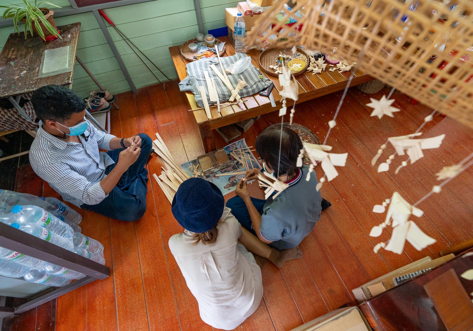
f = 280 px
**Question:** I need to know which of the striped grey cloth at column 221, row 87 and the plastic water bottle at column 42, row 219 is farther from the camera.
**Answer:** striped grey cloth

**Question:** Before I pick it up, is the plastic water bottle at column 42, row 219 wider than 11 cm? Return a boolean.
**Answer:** false

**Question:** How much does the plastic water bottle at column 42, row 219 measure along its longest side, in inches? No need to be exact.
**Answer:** 12

